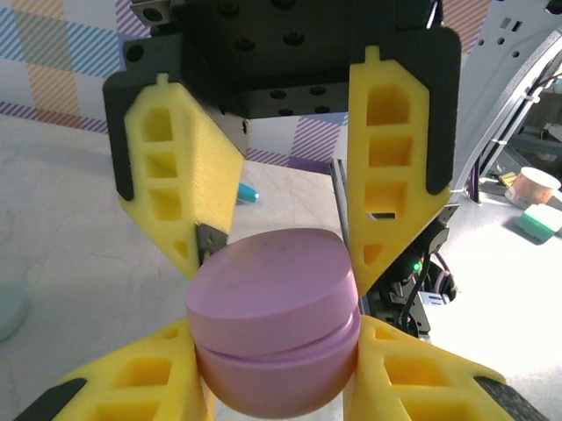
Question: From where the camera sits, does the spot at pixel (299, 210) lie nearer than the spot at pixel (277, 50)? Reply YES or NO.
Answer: NO

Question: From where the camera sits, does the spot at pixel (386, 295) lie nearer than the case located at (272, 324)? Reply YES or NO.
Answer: NO

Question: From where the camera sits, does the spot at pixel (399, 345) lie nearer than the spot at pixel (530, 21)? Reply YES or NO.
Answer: YES

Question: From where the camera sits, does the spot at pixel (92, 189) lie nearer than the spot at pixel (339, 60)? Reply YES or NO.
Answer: NO

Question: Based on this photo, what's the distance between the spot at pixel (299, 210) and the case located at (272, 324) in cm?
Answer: 50.8 cm

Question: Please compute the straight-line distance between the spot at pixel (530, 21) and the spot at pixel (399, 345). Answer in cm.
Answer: 34.9 cm

